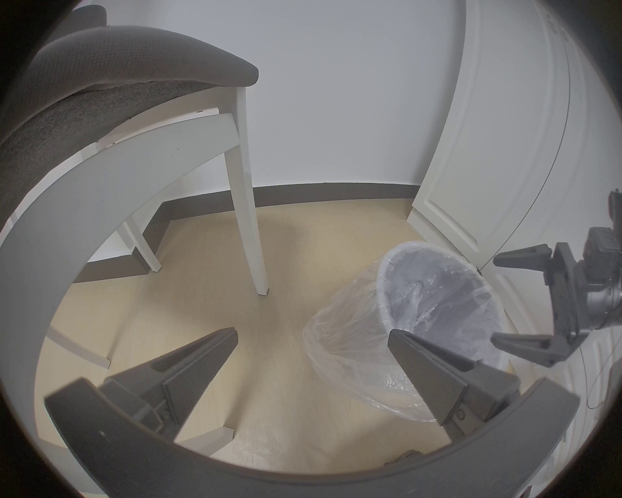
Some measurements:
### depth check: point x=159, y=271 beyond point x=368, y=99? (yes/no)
no

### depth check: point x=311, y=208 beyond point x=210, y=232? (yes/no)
yes

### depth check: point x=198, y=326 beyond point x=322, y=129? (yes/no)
no

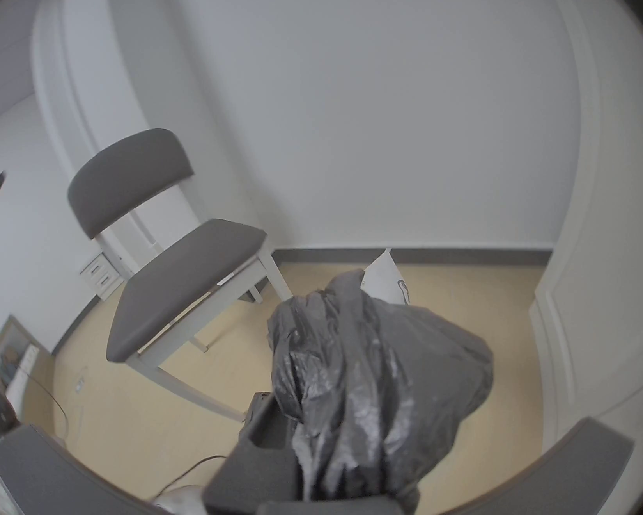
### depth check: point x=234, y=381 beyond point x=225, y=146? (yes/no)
no

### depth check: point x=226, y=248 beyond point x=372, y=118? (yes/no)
no

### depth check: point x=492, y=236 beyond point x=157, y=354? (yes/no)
yes

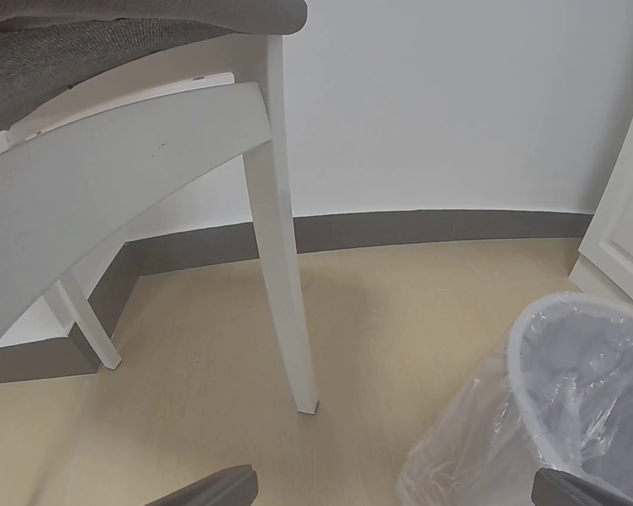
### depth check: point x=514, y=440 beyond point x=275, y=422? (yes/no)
no

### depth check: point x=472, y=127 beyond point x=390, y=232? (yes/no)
no

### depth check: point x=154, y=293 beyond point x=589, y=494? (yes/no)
yes

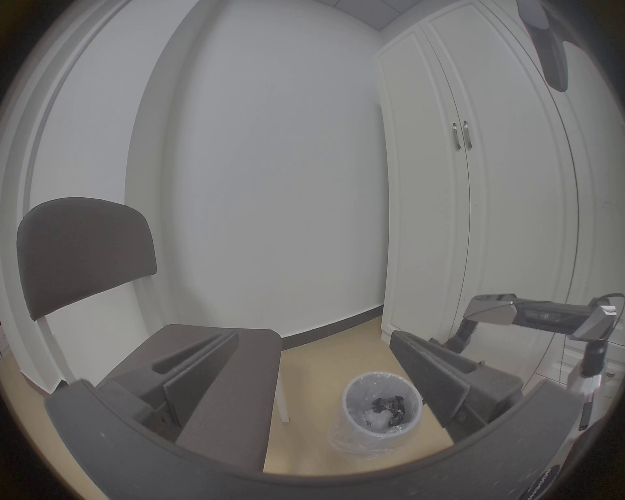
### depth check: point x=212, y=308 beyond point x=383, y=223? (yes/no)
no

